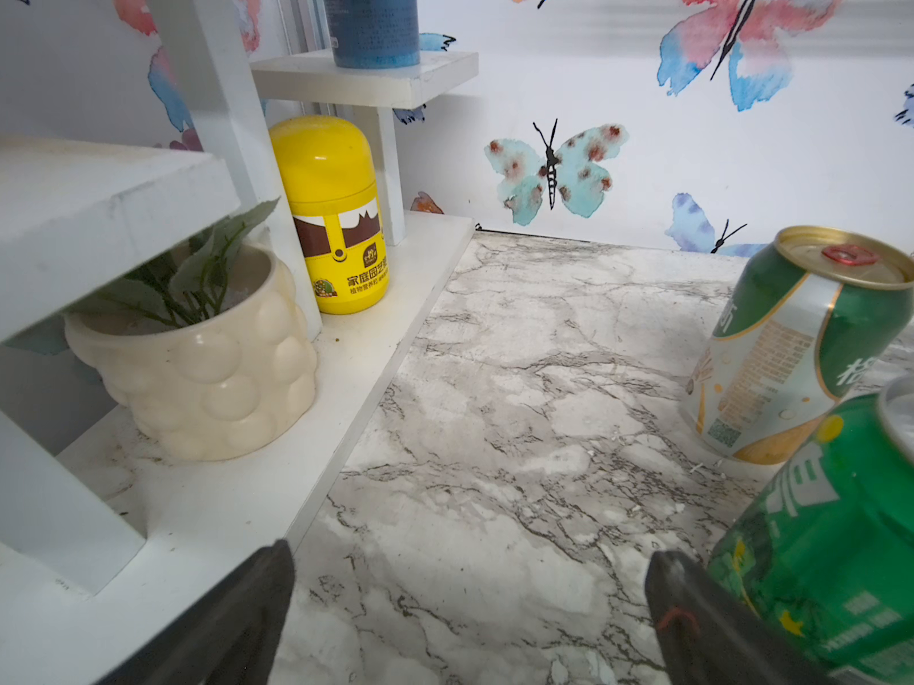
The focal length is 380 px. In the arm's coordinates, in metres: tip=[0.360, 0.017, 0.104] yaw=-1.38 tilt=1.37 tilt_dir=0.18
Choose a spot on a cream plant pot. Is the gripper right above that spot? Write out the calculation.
Cream plant pot: at (213, 383)
Going straight down, the gripper lands at: (465, 681)
Error right in the picture ≈ -0.116 m
Error up in the picture ≈ 0.087 m
Picture right, in the arm's axes = (cos(yaw), sin(yaw)) = (cos(-1.38), sin(-1.38)) = (0.190, -0.982)
Picture up, in the arm's axes = (-sin(yaw), cos(yaw)) = (0.982, 0.190)
Move = error right × picture right + error up × picture up = -0.116 × (0.190, -0.982) + 0.087 × (0.982, 0.190) = (0.063, 0.130) m
Goal = tip + move = (0.360, 0.017) + (0.063, 0.130) = (0.423, 0.147) m
Length of the move = √(0.063² + 0.130²) = 0.144 m
Lined up (within 0.02 m)? 0.144 ≥ 0.02, so no
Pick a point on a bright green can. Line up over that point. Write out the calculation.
Bright green can: at (864, 555)
Going straight down, the gripper lands at: (465, 681)
Error right in the picture ≈ 0.110 m
Error up in the picture ≈ 0.006 m
Picture right, in the arm's axes = (cos(yaw), sin(yaw)) = (cos(-1.38), sin(-1.38)) = (0.190, -0.982)
Picture up, in the arm's axes = (-sin(yaw), cos(yaw)) = (0.982, 0.190)
Move = error right × picture right + error up × picture up = 0.110 × (0.190, -0.982) + 0.006 × (0.982, 0.190) = (0.027, -0.107) m
Goal = tip + move = (0.360, 0.017) + (0.027, -0.107) = (0.387, -0.090) m
Length of the move = √(0.027² + (-0.107)²) = 0.110 m
Lined up before moving (within 0.02 m)? 0.110 ≥ 0.02, so no
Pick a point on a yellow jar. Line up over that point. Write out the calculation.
Yellow jar: at (323, 150)
Going straight down, the gripper lands at: (465, 681)
Error right in the picture ≈ -0.090 m
Error up in the picture ≈ 0.219 m
Picture right, in the arm's axes = (cos(yaw), sin(yaw)) = (cos(-1.38), sin(-1.38)) = (0.190, -0.982)
Picture up, in the arm's axes = (-sin(yaw), cos(yaw)) = (0.982, 0.190)
Move = error right × picture right + error up × picture up = -0.090 × (0.190, -0.982) + 0.219 × (0.982, 0.190) = (0.198, 0.130) m
Goal = tip + move = (0.360, 0.017) + (0.198, 0.130) = (0.558, 0.147) m
Length of the move = √(0.198² + 0.130²) = 0.237 m
Lined up before moving (within 0.02 m)? 0.237 ≥ 0.02, so no
